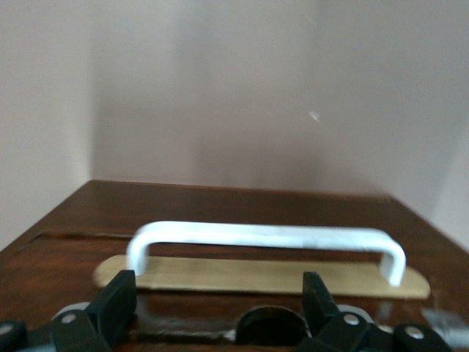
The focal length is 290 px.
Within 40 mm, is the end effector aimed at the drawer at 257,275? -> Yes.
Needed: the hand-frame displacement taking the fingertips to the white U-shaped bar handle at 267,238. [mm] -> Right 28 mm, then up 28 mm, then forward 1 mm.
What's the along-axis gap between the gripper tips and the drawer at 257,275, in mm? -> 16 mm.
